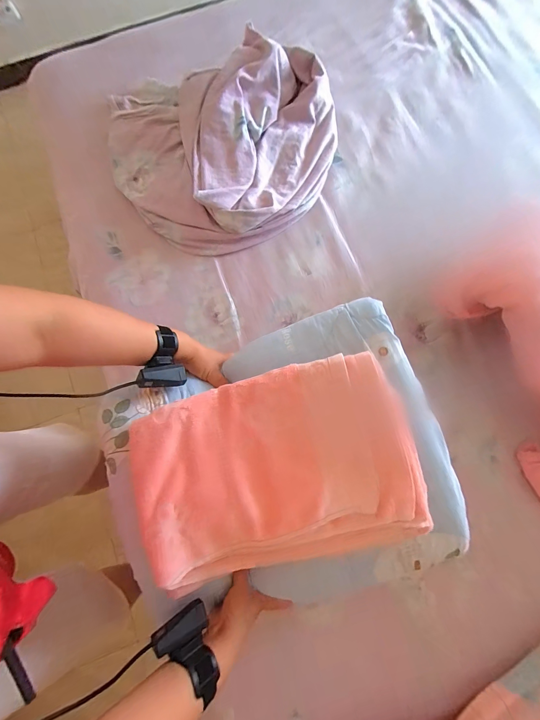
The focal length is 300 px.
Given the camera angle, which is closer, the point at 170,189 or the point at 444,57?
the point at 170,189

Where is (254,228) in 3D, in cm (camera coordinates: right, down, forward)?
(-3.6, -30.1, 69.1)

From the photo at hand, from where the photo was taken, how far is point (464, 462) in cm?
63.8

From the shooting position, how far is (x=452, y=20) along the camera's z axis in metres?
0.841

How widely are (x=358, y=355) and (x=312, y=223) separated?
43.0cm

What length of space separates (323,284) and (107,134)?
2.243ft

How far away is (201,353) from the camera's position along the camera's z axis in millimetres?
521

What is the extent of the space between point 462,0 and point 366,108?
0.501 m

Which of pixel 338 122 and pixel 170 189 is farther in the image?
pixel 338 122

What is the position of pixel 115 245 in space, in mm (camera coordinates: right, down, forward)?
(-367, -273, 715)

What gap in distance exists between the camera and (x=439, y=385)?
64.9 cm

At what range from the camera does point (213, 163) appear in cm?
66.0

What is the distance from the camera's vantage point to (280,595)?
1.600 feet

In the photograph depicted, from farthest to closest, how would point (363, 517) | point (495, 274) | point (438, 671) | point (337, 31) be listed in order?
point (337, 31), point (438, 671), point (495, 274), point (363, 517)

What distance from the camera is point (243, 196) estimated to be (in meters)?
0.671

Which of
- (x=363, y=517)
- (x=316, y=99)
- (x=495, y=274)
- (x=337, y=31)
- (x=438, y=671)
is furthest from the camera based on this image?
(x=337, y=31)

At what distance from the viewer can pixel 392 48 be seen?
82.1 cm

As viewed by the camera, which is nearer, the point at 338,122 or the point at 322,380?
the point at 322,380

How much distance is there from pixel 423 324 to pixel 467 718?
69.9 centimetres

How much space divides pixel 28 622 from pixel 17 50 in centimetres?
201.5

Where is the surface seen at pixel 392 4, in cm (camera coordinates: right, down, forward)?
(34.7, -100.3, 84.9)

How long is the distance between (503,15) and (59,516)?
2037mm

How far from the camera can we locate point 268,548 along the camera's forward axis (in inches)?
15.77
